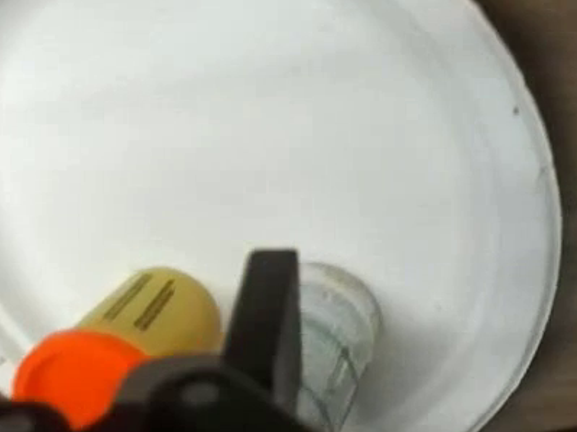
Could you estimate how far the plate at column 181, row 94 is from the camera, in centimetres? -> 32.4cm
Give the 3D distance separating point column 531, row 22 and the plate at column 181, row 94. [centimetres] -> 10.8cm
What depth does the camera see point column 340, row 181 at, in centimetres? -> 32.0cm
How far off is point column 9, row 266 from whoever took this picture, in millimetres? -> 368mm
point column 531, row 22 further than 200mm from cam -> yes
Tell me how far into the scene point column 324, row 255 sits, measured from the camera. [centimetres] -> 33.5cm
